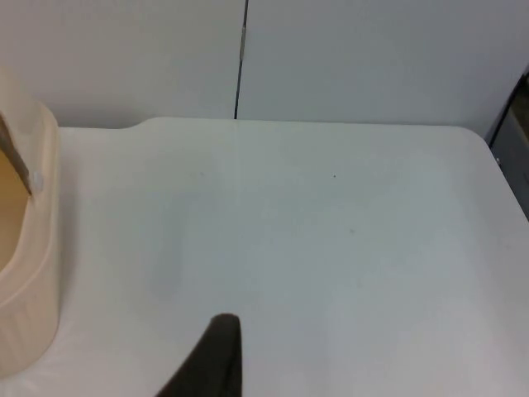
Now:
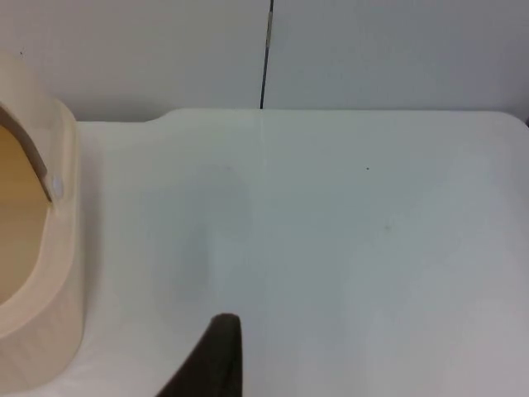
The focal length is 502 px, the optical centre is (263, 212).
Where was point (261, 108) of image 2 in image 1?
[235, 118]
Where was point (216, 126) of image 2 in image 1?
[192, 134]
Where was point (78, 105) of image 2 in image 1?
[58, 111]
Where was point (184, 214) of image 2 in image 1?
[159, 215]
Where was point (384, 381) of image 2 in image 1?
[344, 371]
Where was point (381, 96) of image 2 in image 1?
[348, 109]
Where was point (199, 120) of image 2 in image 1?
[176, 128]
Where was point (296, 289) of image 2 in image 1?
[264, 286]
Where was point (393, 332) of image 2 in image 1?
[354, 326]
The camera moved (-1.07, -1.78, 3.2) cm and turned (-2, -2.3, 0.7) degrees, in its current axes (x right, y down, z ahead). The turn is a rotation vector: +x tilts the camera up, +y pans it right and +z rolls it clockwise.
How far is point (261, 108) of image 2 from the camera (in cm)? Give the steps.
Match in image 1: (235, 118)
Lens distortion: small
Corrected for the turn = (235, 118) rotated by (2, 2.3, -0.7) degrees = (254, 100)
Disparity in y = 100 - 108 = -8 px, too small to triangulate
Depth by eye ≈ 70.4 cm
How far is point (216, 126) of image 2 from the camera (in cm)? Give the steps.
Match in image 1: (192, 134)
Lens distortion: small
Corrected for the turn = (192, 134) rotated by (2, 2.3, -0.7) degrees = (211, 117)
Disparity in y = 117 - 126 = -9 px, too small to triangulate
Depth by eye ≈ 67.5 cm
